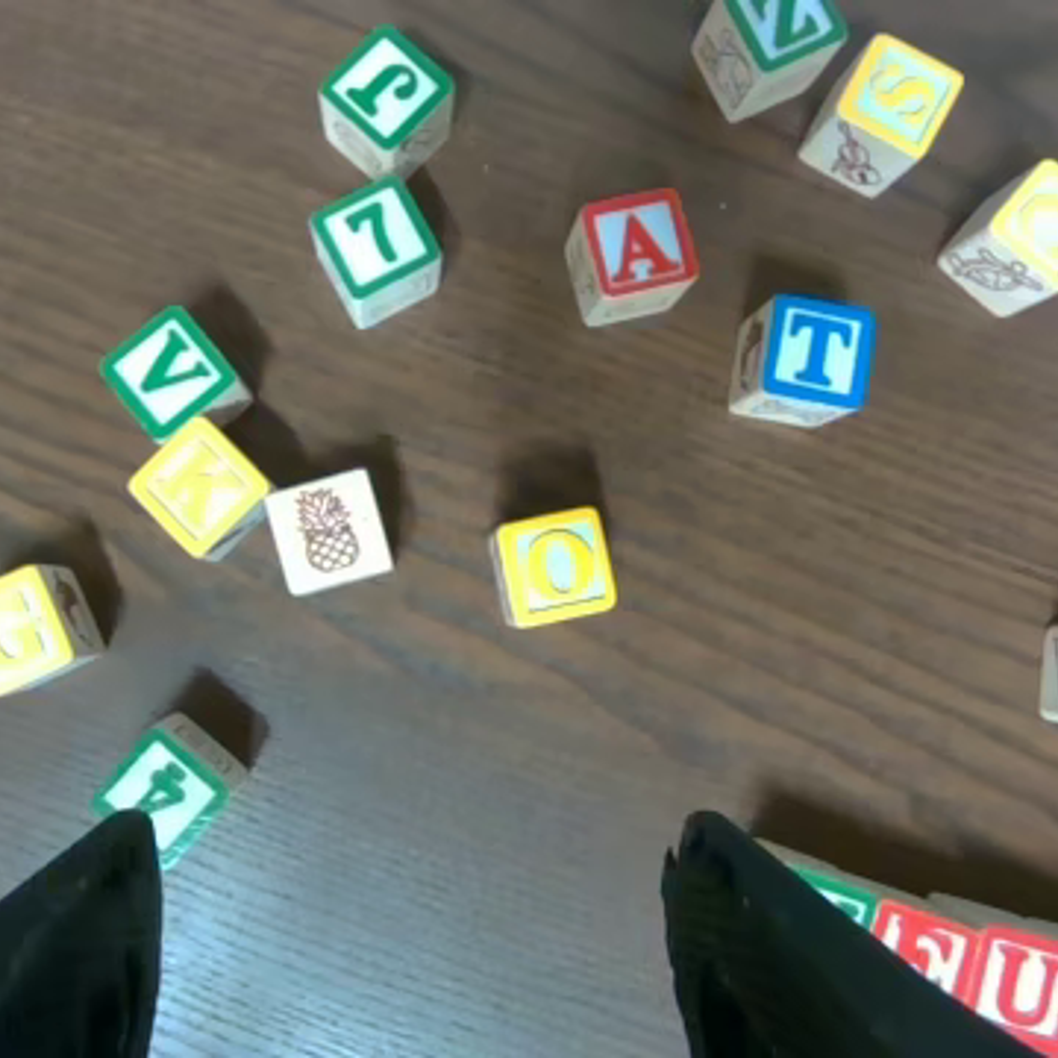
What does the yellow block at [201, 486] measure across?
About 3.0 centimeters.

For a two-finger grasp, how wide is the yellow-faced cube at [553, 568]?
About 3.1 centimeters.

